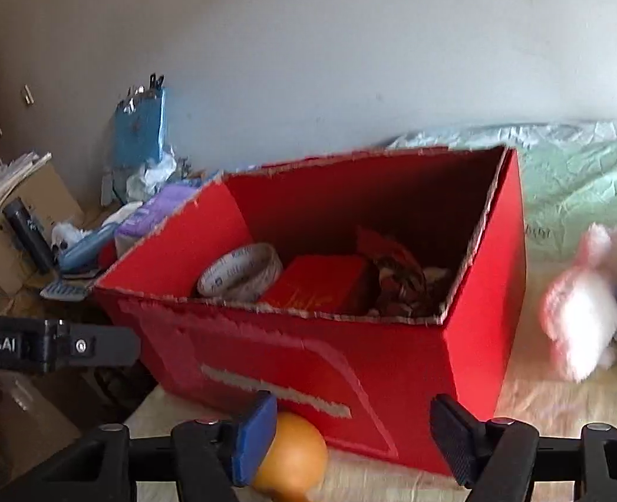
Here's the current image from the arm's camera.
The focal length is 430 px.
1. Kindly provide the distance between the surface at 313,492 and the surface at 503,99.
62.2 cm.
2. How far does the camera sit from the surface at 76,382?
119.9 cm.
3. Find the depth of the surface at 137,394.
97.5 cm.
4. In terms of depth, which comes first from the camera: the surface at 313,492 or the surface at 270,253?
The surface at 313,492.
5. From this vantage point, how far off is the surface at 503,99?
62.0 cm.
